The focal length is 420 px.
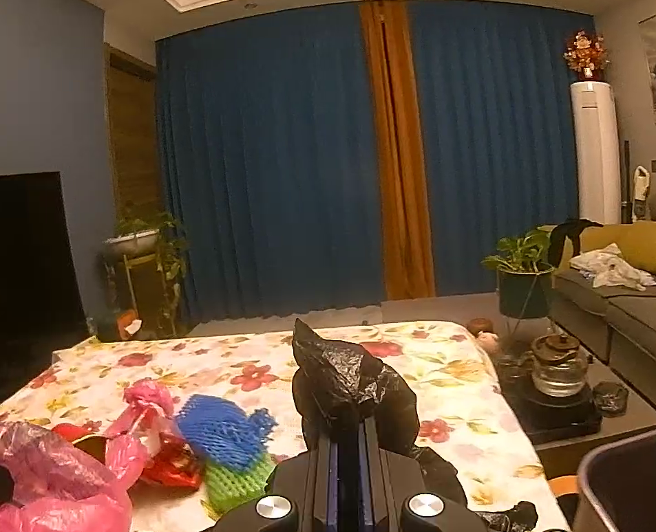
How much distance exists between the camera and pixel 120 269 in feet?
7.07

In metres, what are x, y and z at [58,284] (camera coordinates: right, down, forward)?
(-1.206, 0.047, 1.639)

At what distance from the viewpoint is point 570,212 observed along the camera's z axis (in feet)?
9.96

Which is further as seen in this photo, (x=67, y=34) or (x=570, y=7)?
(x=570, y=7)

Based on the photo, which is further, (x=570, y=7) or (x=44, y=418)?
(x=570, y=7)

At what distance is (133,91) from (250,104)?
3.097 feet

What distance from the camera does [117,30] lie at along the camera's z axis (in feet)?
8.17

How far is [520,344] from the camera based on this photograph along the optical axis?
3.873 ft

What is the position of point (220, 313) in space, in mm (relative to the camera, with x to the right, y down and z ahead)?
(-882, 379, 3411)

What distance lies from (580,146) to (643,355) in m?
2.03

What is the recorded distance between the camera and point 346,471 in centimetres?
9.4

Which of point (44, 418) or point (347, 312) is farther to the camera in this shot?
point (347, 312)

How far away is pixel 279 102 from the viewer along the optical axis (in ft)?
10.30

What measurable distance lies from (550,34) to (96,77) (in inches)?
134.04

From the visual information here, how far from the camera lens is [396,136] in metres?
3.11

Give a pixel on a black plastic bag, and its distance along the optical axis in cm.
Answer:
[349, 384], 11.1 cm

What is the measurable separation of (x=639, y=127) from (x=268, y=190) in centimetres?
296.5

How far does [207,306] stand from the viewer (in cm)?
340.9
